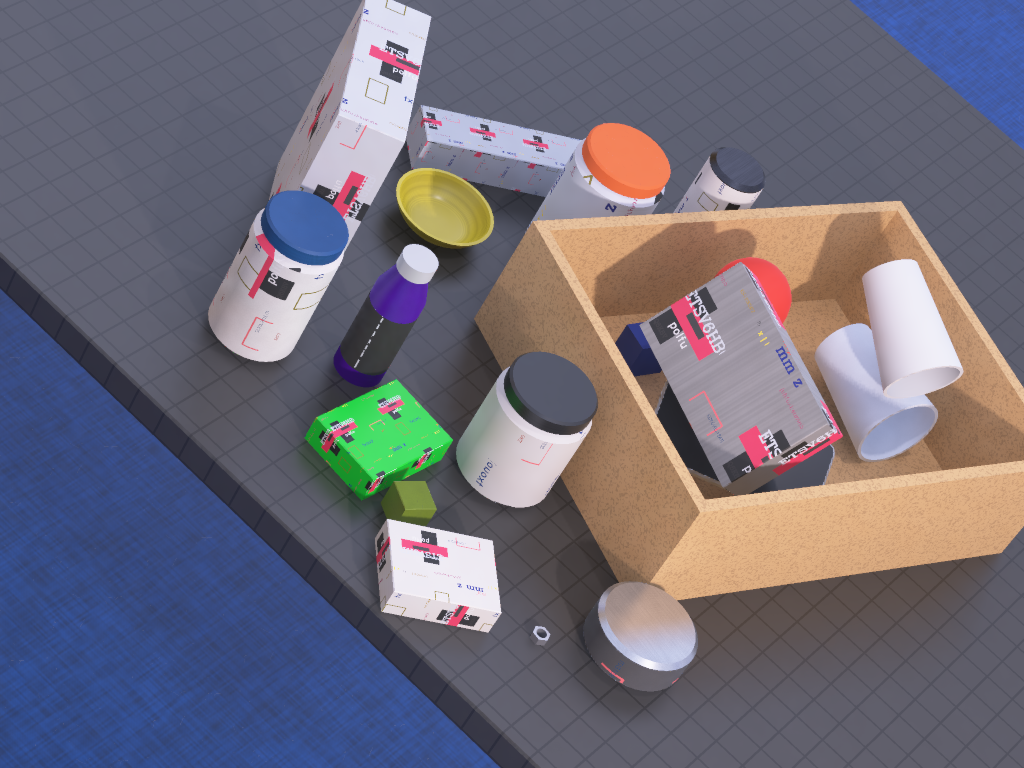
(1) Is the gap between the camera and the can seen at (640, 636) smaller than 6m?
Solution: Yep
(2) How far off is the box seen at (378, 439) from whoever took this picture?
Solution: 2.42m
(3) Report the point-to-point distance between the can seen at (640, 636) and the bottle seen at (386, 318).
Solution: 0.32m
